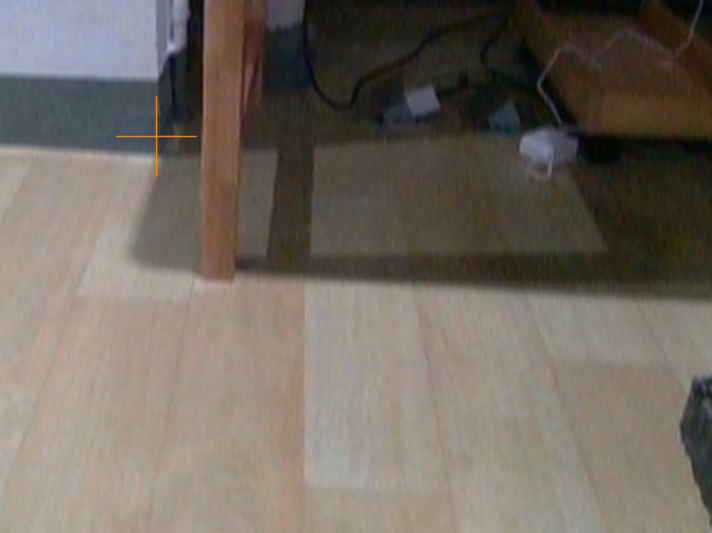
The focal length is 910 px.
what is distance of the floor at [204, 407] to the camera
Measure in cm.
About 82.2 centimeters.
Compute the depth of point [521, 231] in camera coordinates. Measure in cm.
Point [521, 231] sits about 113.4 centimeters away.
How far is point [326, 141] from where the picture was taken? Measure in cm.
127.3 centimeters from the camera.
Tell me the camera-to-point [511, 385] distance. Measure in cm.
It's about 89.5 centimeters away.
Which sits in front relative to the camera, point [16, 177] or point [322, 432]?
Point [322, 432] is nearer the lens.
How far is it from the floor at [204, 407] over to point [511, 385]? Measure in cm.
Roughly 29.5 centimeters.
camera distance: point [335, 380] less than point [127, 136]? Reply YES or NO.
YES
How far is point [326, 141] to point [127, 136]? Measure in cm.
About 29.8 centimeters apart.
